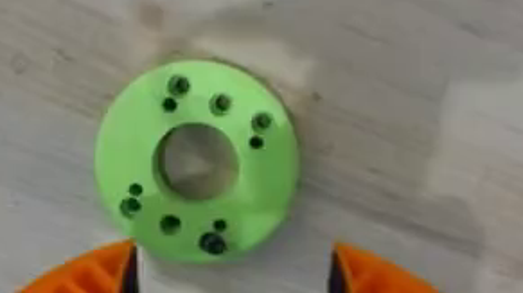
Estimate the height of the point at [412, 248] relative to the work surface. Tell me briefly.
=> It's 0.0 inches up.
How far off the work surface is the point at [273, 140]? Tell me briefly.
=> It's 0.7 inches up.
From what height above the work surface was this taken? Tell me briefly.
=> It's 11.8 inches up.
